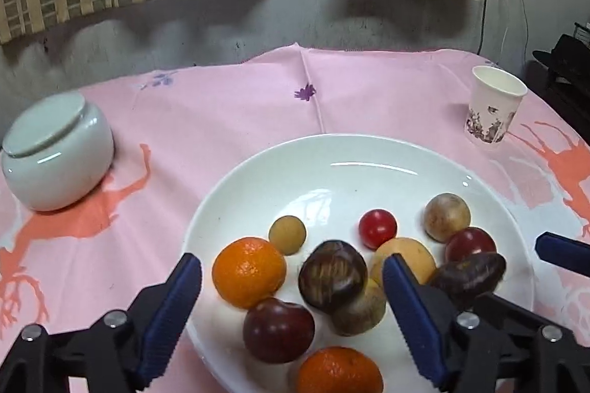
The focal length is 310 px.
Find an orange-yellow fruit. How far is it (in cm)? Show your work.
Location: (249, 269)
Edges: (217, 291), (278, 251)
Size in the image = √((278 - 217)² + (291 - 251)²) = 73 px
Physical size ≈ 4.4 cm
Depth = focal length × physical size / size in the image = 310 × 4.4 / 73 = 18.7 cm
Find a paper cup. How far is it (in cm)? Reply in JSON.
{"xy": [499, 91], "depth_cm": 27.3}
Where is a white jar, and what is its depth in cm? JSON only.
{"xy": [59, 147], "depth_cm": 23.4}
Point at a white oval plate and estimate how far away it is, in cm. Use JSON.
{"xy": [323, 179], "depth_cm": 27.7}
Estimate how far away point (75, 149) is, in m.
0.25
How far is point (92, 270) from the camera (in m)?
0.21
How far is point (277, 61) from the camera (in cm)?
47.8
